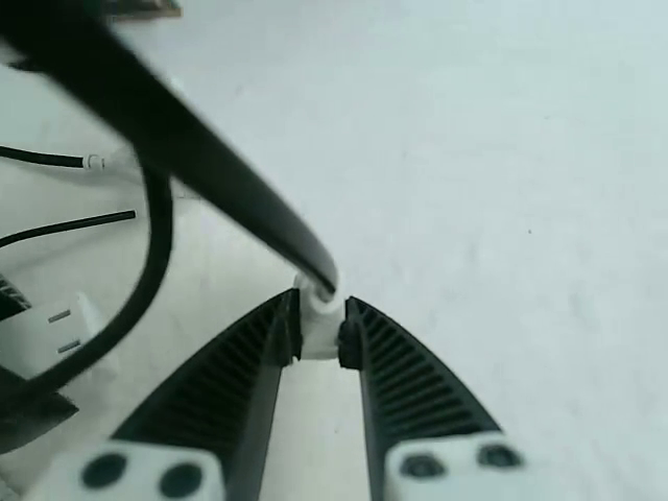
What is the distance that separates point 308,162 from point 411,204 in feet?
0.182

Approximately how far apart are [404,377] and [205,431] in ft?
0.135

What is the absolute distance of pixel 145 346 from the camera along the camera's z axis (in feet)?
0.637

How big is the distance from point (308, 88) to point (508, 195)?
0.120 meters

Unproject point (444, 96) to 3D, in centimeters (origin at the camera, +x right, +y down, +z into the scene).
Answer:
(6.0, -7.7, 24.7)

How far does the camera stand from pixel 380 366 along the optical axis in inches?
4.12

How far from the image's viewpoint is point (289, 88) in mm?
259

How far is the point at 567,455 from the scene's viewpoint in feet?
0.532

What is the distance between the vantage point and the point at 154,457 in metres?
0.074

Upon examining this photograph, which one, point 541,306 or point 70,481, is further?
point 541,306

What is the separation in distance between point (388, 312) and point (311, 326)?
0.235ft

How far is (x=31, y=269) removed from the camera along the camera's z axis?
0.220 m

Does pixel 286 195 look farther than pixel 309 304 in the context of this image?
Yes

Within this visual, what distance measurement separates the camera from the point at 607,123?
9.00 inches

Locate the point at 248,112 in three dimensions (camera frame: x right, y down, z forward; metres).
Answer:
(-0.042, -0.071, 0.254)

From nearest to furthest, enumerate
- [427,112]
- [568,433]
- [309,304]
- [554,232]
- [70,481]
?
1. [70,481]
2. [309,304]
3. [568,433]
4. [554,232]
5. [427,112]

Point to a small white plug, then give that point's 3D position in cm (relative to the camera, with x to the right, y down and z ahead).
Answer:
(317, 326), at (-0.3, 2.2, 12.6)

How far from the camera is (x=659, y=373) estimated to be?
0.172 metres
